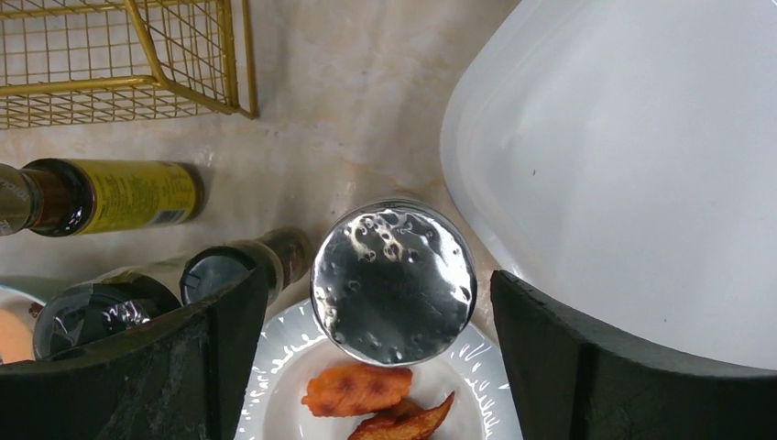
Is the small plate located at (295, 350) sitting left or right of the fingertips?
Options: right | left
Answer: left
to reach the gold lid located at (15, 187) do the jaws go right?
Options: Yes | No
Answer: No
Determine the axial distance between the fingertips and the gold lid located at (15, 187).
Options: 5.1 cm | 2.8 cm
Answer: 2.8 cm
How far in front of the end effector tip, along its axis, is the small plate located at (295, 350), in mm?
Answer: 23 mm.
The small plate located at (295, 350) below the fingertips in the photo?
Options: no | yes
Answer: yes
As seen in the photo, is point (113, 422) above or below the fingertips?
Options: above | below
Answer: below
